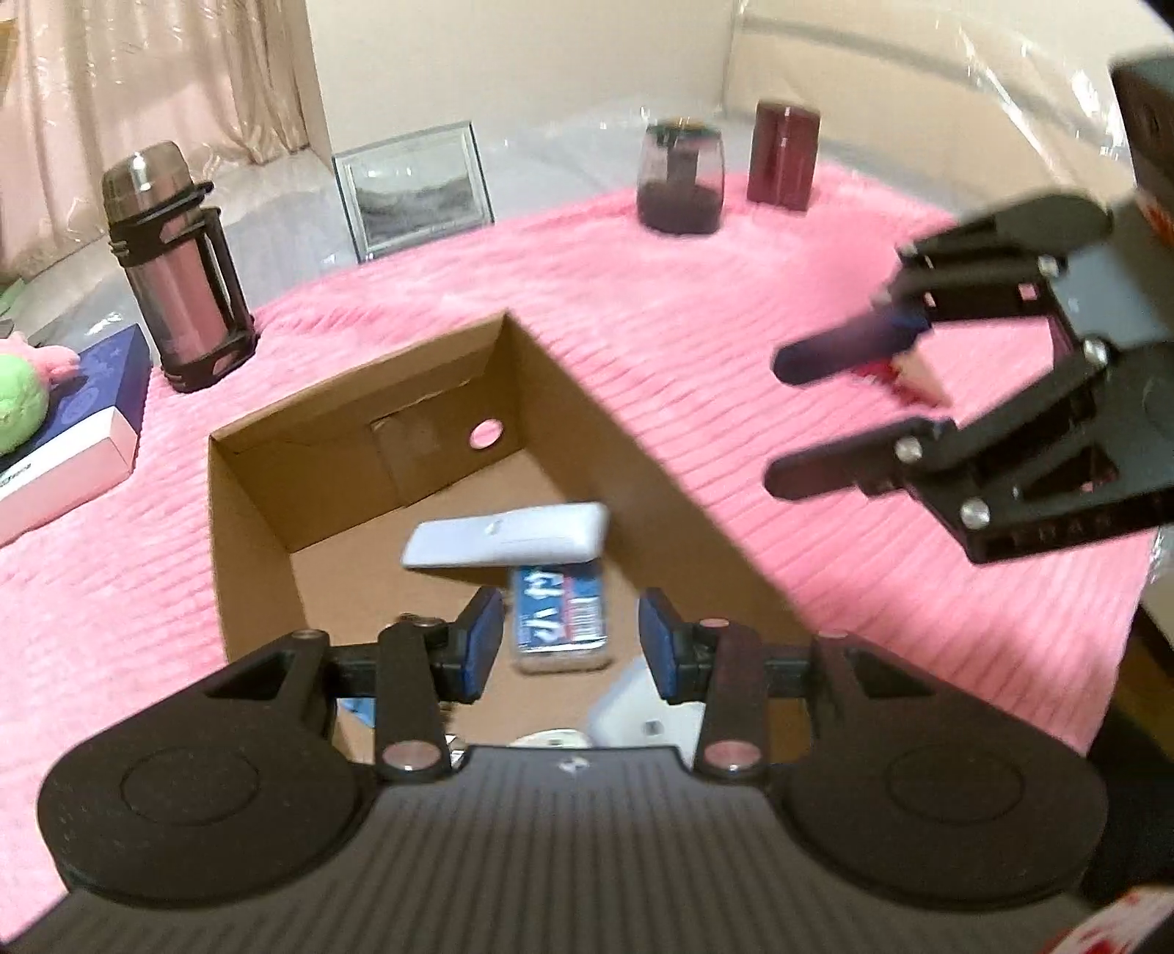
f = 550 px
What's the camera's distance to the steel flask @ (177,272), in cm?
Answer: I'd say 44.3 cm.
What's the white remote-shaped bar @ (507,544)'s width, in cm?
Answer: Somewhere near 3.4 cm.
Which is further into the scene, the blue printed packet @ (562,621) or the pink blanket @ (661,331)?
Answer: The pink blanket is further away.
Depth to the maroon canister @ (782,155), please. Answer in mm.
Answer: Its depth is about 744 mm.
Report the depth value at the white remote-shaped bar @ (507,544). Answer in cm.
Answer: Close to 32.2 cm.
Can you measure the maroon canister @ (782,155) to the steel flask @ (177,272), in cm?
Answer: Just about 86.7 cm.
